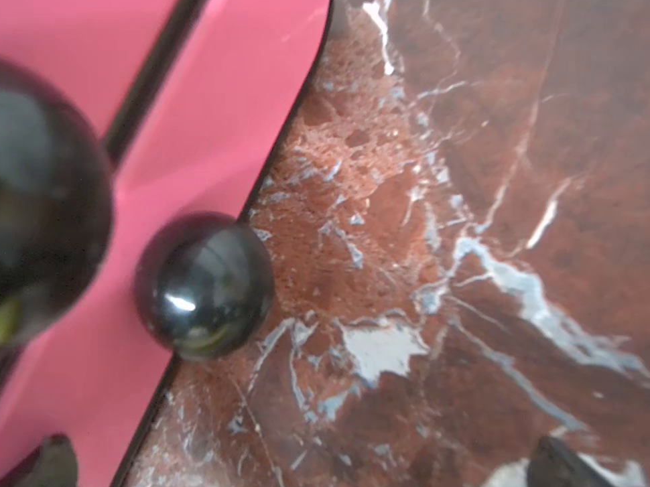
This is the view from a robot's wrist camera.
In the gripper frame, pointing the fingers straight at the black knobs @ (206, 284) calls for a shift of 2.0 cm left and 3.2 cm up.
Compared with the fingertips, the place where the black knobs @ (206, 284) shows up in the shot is higher.
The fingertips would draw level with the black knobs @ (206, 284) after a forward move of 1.3 cm.
